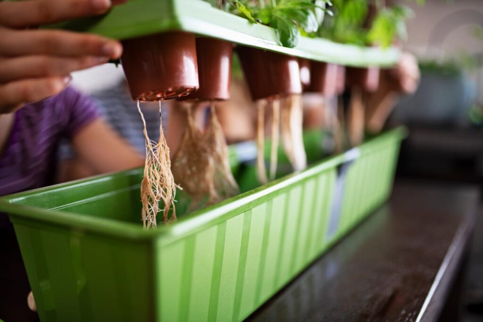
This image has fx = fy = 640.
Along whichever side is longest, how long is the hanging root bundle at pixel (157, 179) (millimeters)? Looks like 107 mm.
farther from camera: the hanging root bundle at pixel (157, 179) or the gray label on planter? I think the gray label on planter.
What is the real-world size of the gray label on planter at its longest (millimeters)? It's about 106 mm long.
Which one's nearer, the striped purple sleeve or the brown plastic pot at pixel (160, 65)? The brown plastic pot sits closer.
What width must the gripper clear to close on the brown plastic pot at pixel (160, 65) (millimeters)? 55 mm
